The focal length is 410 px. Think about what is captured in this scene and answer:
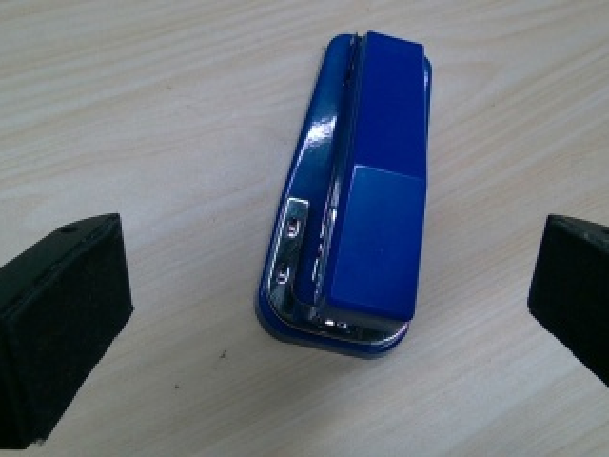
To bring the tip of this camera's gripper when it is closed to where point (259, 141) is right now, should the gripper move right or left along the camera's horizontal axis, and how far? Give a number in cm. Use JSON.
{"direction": "left", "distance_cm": 2.8}

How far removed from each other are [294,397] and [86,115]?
0.467 feet

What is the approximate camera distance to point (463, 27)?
0.683ft

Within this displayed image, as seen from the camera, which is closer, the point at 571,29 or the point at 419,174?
the point at 419,174

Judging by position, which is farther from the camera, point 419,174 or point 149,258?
point 149,258

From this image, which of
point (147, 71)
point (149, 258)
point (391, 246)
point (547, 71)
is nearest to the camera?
point (391, 246)

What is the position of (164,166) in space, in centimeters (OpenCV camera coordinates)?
(-5.8, -2.6, 17.1)

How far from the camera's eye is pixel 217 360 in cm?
15.2

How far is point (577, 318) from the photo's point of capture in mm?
83

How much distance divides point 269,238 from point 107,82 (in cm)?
9.9

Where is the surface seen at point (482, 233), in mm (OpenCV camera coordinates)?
(77, 2, 178)

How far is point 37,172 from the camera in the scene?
164 millimetres

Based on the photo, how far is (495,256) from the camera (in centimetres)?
17.6

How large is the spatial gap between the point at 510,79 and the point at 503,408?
5.97 inches

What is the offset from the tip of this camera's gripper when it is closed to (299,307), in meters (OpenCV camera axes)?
(-0.011, 0.027, 0.038)

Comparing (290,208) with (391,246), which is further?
(290,208)

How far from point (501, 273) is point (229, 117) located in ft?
0.44

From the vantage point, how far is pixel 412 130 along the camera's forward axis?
14.1 centimetres

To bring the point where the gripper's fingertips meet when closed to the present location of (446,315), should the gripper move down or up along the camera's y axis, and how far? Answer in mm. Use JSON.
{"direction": "down", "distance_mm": 33}

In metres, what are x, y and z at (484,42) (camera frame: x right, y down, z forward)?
(0.090, -0.093, 0.207)

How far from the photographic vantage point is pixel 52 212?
0.16 metres

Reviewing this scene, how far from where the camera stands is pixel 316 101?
0.18 metres

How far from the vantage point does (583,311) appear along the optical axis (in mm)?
82

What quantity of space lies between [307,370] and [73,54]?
0.17 meters

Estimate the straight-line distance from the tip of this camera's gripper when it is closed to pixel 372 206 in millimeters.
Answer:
19

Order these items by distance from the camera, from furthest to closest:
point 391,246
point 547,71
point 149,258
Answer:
point 547,71, point 149,258, point 391,246

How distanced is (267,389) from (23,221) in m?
0.11
